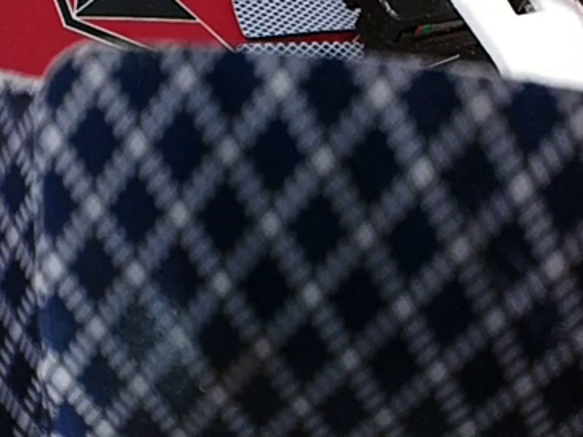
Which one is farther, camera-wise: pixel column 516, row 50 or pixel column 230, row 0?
Pixel column 230, row 0

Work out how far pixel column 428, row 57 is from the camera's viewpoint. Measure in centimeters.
~18.5 cm

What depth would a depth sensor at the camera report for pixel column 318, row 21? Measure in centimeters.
~26.4 cm

